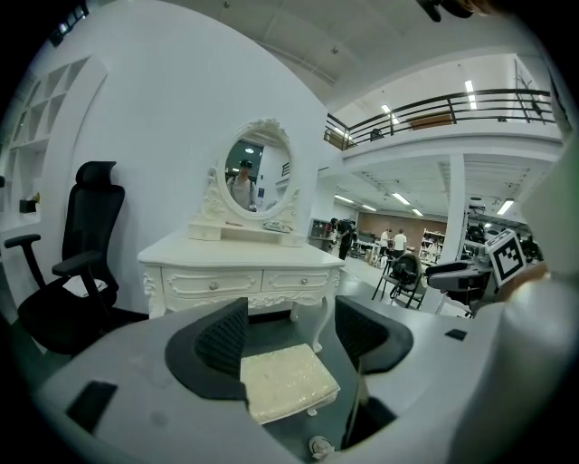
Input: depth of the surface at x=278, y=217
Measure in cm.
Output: The surface at x=278, y=217 sits about 94 cm away.
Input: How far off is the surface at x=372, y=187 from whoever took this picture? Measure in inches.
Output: It's roughly 154 in from the lens.
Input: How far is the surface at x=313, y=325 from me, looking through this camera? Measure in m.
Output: 1.15 m from the camera.
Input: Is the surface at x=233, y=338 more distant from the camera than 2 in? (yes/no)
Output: yes
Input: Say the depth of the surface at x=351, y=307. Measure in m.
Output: I'd estimate 0.07 m.
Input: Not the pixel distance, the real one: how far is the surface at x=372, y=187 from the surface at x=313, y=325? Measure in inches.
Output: Best guess: 171 in.
